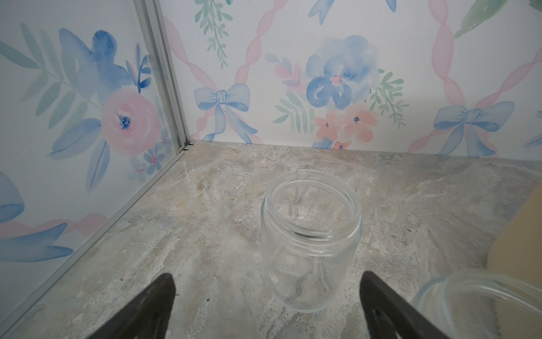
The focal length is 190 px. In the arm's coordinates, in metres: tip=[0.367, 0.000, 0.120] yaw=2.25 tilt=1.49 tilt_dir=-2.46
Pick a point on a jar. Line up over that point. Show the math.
Jar: pixel (311, 205)
Spot straight below the gripper: below the picture
Error right in the picture ≈ 0.068 m
Error up in the picture ≈ 0.171 m
Picture right, in the arm's axes = (cos(yaw), sin(yaw)) = (cos(2.25), sin(2.25)) = (-0.628, 0.778)
Picture up, in the arm's axes = (-sin(yaw), cos(yaw)) = (-0.778, -0.628)
Move = error right · picture right + error up · picture up = 0.068 · (-0.628, 0.778) + 0.171 · (-0.778, -0.628) = (-0.176, -0.054) m
New position = tip + move = (0.367, 0.000) + (-0.176, -0.054) = (0.191, -0.054) m
Length of the move = √((-0.176)² + (-0.054)²) = 0.184 m
Lined up before moving (within 0.02 m)? 0.184 ≥ 0.02, so no
